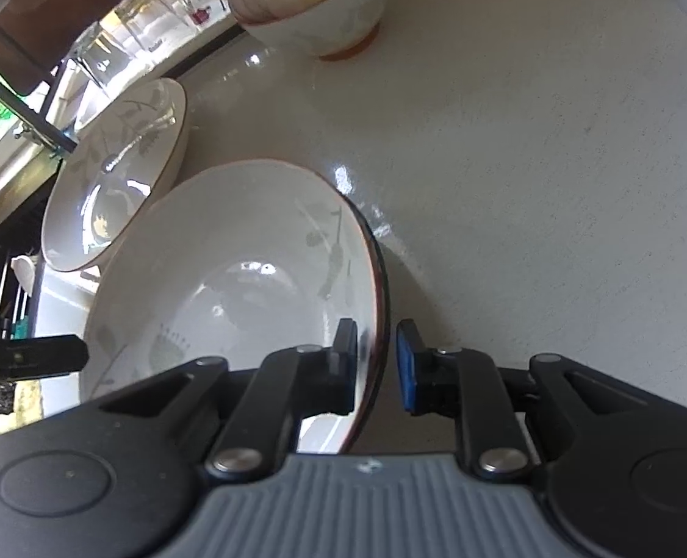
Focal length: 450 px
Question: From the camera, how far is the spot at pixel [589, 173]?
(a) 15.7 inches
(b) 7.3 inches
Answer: (b)

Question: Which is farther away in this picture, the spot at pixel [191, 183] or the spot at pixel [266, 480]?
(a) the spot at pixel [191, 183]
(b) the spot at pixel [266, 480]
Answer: (a)

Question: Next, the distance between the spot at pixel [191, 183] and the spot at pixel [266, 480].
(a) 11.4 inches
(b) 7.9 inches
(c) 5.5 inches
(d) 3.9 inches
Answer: (b)

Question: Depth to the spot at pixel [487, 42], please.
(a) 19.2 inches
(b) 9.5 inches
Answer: (b)

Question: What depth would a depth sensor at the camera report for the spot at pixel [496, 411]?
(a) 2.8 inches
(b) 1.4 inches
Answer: (a)

